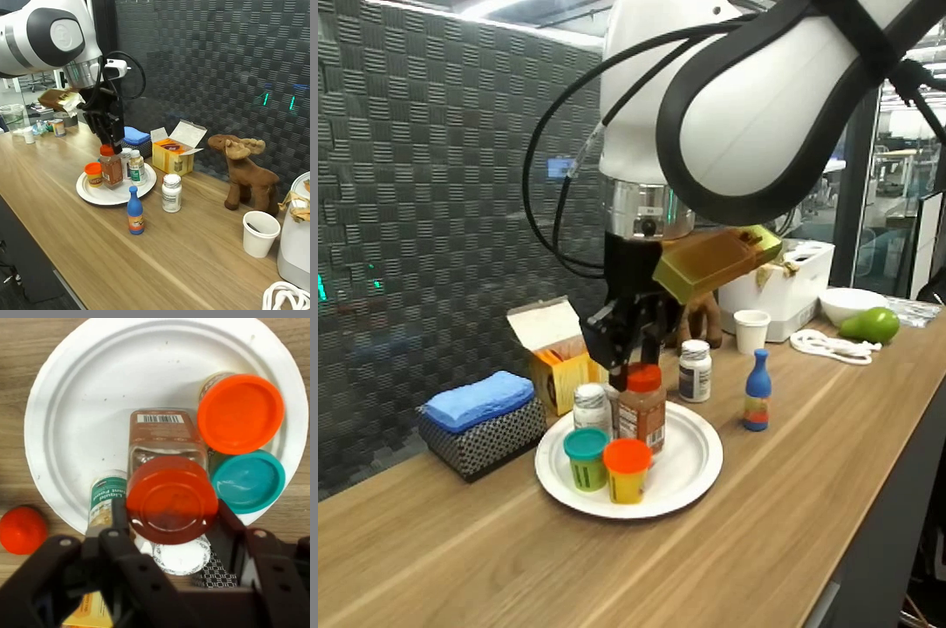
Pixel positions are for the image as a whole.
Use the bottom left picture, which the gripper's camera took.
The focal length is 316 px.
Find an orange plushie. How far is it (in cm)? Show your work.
Pixel: (22, 530)
Edge pixels: (4, 548), (41, 511)
Apparent size = sqrt((41 - 4)**2 + (548 - 511)**2) = 52 px
True size ~ 4.7 cm
Depth = focal length * true size / apparent size = 316 * 4.7 / 52 = 28.6 cm
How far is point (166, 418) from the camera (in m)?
0.206
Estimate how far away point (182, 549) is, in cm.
21.5
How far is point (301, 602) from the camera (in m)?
0.082
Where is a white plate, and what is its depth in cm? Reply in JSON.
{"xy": [101, 383], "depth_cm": 24.2}
